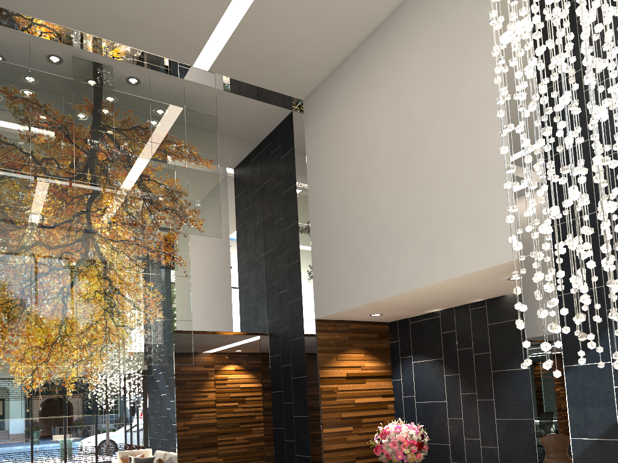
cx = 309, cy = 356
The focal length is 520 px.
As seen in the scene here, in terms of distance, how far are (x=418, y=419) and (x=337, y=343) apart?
1543 millimetres

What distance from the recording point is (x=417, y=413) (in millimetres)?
7251

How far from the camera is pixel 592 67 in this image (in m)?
2.17

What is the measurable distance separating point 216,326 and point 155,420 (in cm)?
164

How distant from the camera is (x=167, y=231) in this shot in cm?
657

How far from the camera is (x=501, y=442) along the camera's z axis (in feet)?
19.9

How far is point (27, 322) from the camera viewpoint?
222 inches

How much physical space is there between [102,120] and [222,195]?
214 centimetres

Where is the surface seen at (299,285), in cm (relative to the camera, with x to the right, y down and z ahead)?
(-14, -102, 746)

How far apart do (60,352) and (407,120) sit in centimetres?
456

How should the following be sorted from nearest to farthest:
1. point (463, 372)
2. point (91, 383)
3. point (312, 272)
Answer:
point (91, 383), point (463, 372), point (312, 272)

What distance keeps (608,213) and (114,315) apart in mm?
5074

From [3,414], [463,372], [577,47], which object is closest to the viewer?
[577,47]

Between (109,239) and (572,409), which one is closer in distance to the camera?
(572,409)

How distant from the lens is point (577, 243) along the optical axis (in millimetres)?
2331

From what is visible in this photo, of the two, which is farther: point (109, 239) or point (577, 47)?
point (109, 239)

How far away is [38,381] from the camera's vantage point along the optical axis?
563cm

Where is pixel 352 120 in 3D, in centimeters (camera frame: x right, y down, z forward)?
(53, -290, 639)

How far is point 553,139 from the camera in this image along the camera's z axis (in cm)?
287

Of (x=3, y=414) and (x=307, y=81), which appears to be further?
(x=307, y=81)

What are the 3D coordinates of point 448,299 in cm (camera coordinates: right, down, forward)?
(164, -67, 612)

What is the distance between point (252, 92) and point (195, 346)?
176 inches

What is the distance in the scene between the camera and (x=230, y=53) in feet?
20.7
